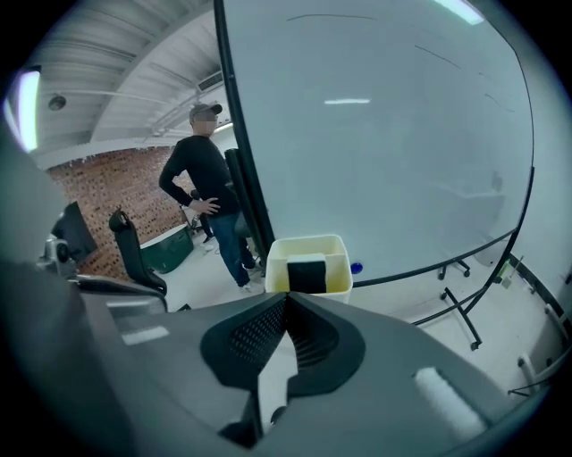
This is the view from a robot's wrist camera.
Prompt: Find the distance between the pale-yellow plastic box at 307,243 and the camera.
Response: Roughly 22.0 cm

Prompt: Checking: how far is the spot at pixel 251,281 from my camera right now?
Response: Roughly 126.8 cm

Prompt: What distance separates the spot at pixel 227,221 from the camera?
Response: Roughly 88.4 cm

